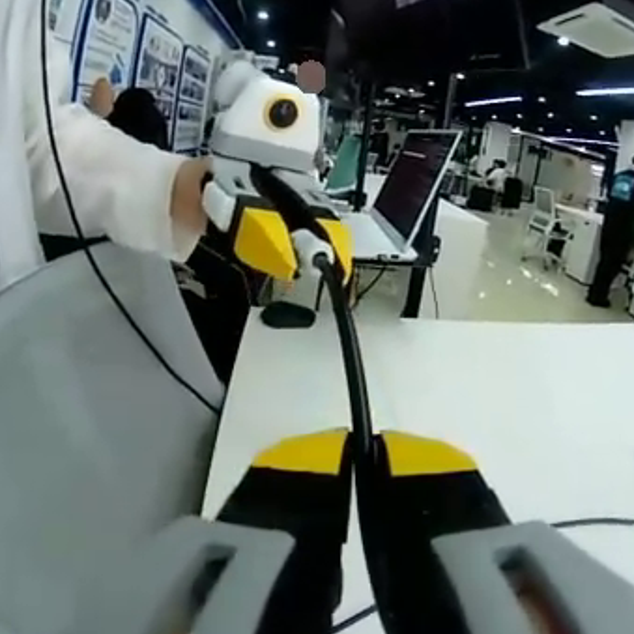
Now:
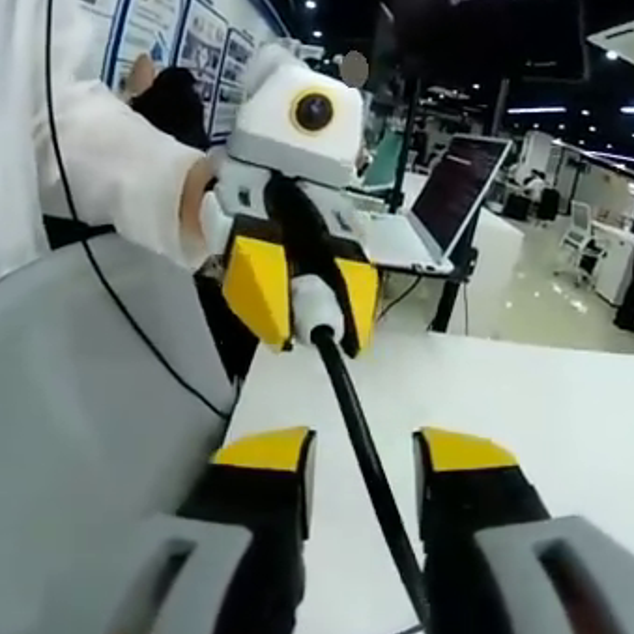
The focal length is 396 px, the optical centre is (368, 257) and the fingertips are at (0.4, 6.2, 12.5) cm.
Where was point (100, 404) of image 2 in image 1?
[105, 402]
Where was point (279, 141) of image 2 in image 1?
[255, 139]
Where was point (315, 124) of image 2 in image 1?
[284, 123]
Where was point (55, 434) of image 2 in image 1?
[66, 432]
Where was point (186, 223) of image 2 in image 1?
[178, 218]
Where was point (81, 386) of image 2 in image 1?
[88, 384]
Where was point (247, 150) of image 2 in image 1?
[229, 148]
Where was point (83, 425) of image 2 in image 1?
[89, 423]
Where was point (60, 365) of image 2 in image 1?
[69, 365]
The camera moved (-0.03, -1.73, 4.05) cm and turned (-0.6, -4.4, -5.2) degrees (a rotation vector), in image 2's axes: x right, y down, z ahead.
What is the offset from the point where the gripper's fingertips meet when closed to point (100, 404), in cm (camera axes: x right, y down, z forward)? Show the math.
In image 1: (105, 402)
Lens distortion: noticeable, but triangulation still works here
With the camera's turn undone = (105, 402) rotated by (0.6, 4.4, 5.2) degrees = (137, 369)
Disparity in x = 137 − 100 = 37 px
Pixels from centre = 137 − 368 = -231 px
Depth = (focal length × move right − pixels from centre × move ahead) ÷ disparity = (396 × (-0.03) − (-231) × 4.05) ÷ 37 = (-11.88 − (-935.55)) ÷ 37 = 923.67 ÷ 37 = 25.0 cm
Right of the camera ≈ -21.7 cm
Down from the camera ≈ 12.0 cm
From the fingertips = (right, down, depth) − fingertips = (-21.7, 12.0, 25.0) − (0.4, 6.2, 12.5) = (-22.1, 5.8, 12.5) cm
Between the fingers? no
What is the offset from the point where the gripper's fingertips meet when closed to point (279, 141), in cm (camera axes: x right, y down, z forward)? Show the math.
In image 1: (255, 139)
Lens distortion: too large to triangulate
Depth ≈ 21.2 cm
Right of the camera ≈ -5.0 cm
Down from the camera ≈ -6.5 cm
From the fingertips = (right, down, depth) − fingertips = (-5.0, -6.5, 21.2) − (0.4, 6.2, 12.5) = (-5.4, -12.7, 8.7) cm
Between the fingers? no
